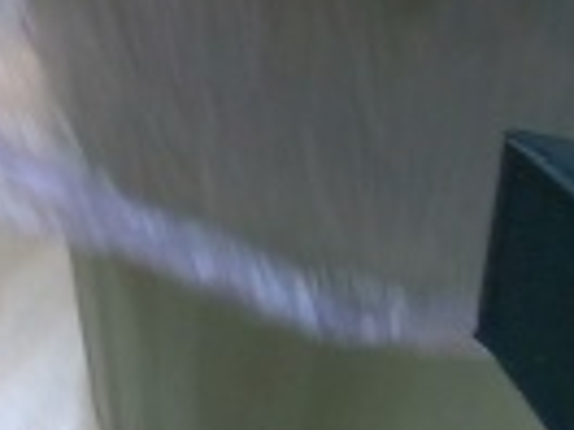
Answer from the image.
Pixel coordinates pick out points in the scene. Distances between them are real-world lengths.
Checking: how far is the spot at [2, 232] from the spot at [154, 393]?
about 5.6 inches
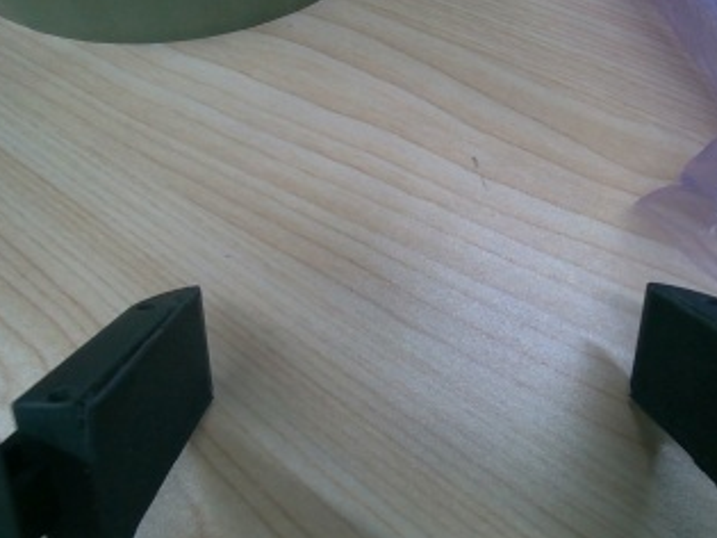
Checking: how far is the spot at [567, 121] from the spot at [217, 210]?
about 3.8 inches
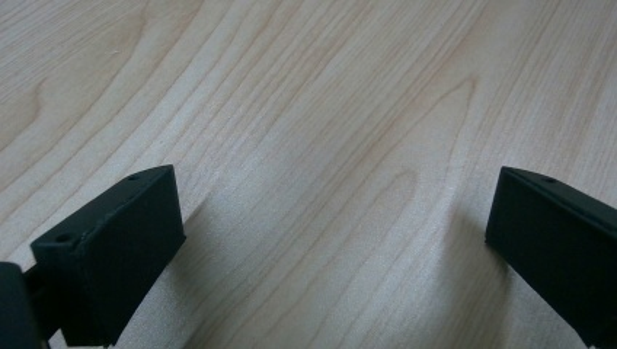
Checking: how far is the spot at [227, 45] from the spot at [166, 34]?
about 1.1 inches
